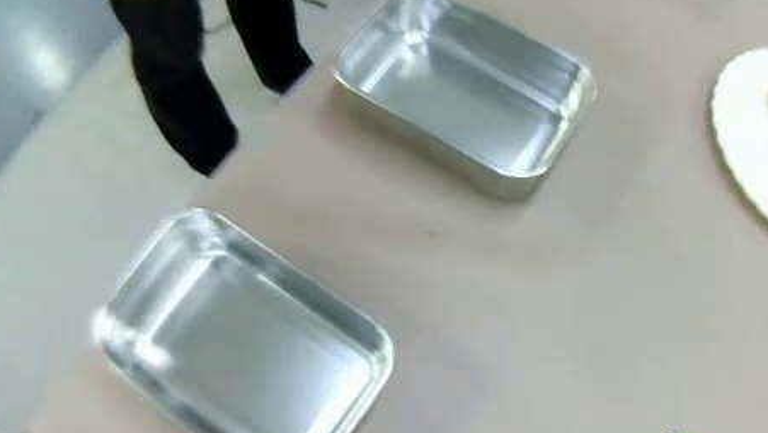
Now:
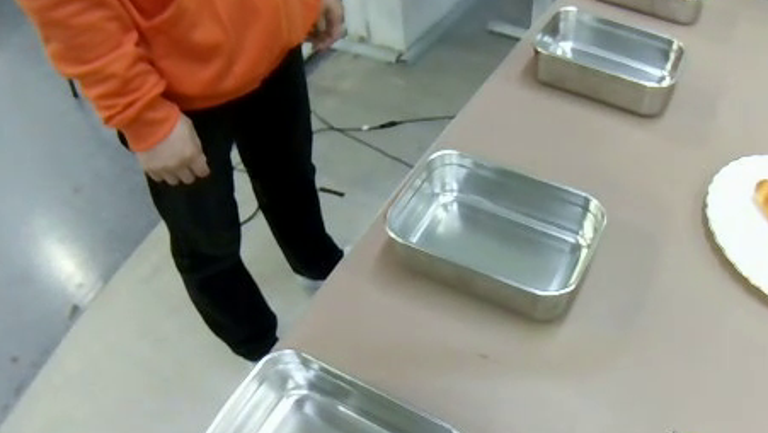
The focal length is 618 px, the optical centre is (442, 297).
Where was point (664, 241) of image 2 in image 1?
[659, 127]
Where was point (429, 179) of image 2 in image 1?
[396, 15]
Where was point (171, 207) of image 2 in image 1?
[129, 15]
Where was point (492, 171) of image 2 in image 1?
[472, 15]
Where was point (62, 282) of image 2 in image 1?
[32, 82]
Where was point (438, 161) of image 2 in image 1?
out of view
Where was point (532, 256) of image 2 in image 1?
[504, 120]
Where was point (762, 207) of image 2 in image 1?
out of view
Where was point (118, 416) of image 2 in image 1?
[70, 227]
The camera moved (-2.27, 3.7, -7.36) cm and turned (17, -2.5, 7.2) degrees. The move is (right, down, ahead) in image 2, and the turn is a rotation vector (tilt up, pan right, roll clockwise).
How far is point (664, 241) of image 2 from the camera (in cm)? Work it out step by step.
Same point in image 1: (659, 127)
Lens distortion: too large to triangulate
Estimated depth ~ 60.2 cm
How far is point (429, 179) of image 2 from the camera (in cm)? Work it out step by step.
Same point in image 1: (396, 15)
Lens distortion: too large to triangulate
Estimated depth ~ 59.5 cm
